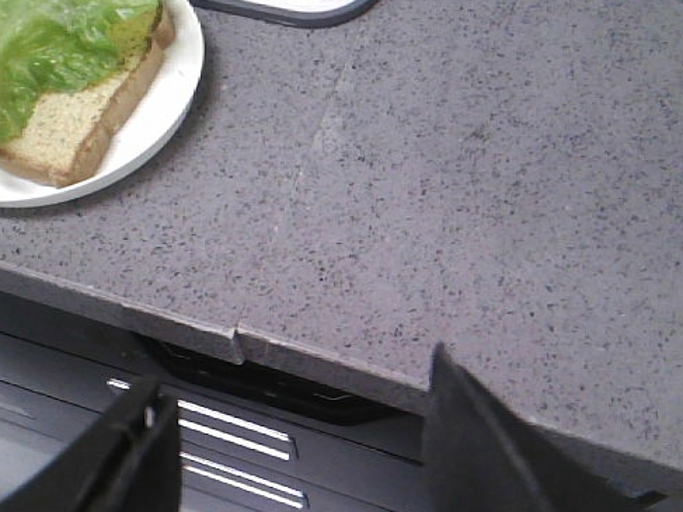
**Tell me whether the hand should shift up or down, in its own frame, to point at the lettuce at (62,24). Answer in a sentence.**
In the tool frame, pointing straight at the lettuce at (62,24) requires the gripper to move up.

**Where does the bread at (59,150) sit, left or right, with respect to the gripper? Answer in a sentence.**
Compared with the jaws, the bread at (59,150) is off to the left.

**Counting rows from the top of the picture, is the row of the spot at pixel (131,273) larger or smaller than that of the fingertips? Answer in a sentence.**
The row number is smaller for the spot at pixel (131,273).

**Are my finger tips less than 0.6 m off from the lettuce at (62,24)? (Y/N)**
Y

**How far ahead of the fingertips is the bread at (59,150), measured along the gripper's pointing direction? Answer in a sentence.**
For the fingertips to be even with the bread at (59,150), the arm must advance 248 mm.

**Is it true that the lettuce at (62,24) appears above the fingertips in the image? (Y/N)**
Y.

